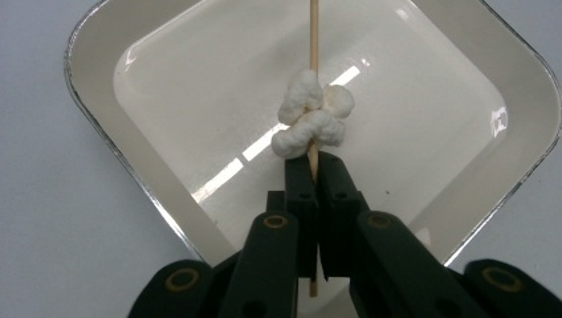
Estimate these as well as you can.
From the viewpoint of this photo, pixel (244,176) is 113 mm away.
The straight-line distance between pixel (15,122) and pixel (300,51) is 118 mm.
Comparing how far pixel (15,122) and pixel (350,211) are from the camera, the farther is pixel (15,122).
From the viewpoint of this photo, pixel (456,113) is 127 mm away.
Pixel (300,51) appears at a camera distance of 126 mm.
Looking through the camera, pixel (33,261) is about 102 mm away.
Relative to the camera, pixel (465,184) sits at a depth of 119 mm.
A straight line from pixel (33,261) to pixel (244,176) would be 81 mm long.
